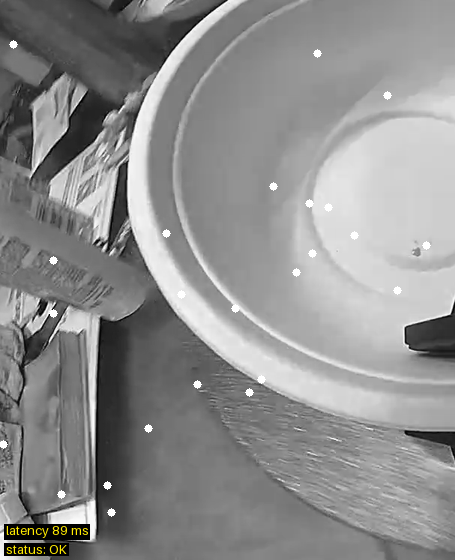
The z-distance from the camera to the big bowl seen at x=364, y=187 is 152 millimetres.
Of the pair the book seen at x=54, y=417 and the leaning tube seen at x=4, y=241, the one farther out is the book.
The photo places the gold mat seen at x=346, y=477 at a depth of 157 millimetres.
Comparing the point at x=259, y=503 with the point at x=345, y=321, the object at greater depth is the point at x=259, y=503.
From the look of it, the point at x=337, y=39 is 151 millimetres from the camera.
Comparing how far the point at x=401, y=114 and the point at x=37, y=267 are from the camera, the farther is the point at x=37, y=267.
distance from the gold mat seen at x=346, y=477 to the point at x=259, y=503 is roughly 59 millimetres
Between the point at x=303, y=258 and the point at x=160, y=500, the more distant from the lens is the point at x=160, y=500.
